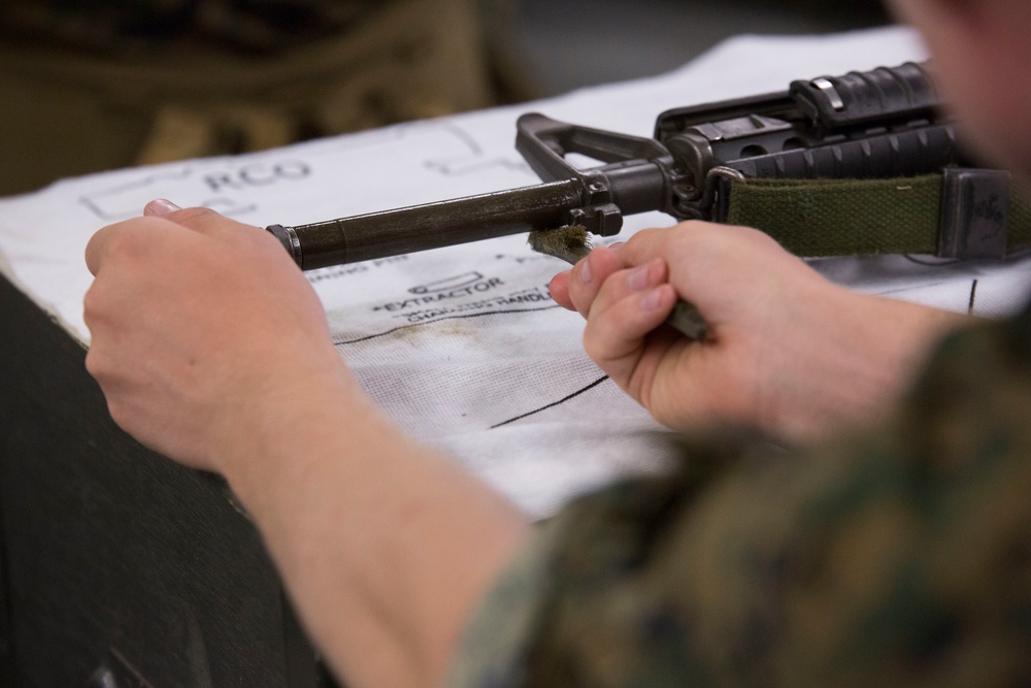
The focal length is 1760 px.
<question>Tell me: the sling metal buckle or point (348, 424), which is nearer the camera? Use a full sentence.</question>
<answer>Of the sling metal buckle and point (348, 424), nearest the camera position is point (348, 424).</answer>
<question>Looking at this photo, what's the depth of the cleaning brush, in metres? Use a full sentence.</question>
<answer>Measured from the camera, the cleaning brush is 0.906 m away.</answer>
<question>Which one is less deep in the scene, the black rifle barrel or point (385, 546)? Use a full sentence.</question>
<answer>Between point (385, 546) and the black rifle barrel, the nearer to the camera turns out to be point (385, 546).</answer>
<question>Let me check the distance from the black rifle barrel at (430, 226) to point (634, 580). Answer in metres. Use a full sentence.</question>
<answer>distance from the black rifle barrel at (430, 226) to point (634, 580) is roughly 0.358 m</answer>
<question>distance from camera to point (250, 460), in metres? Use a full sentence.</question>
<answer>The camera sees point (250, 460) at a depth of 0.731 m.</answer>
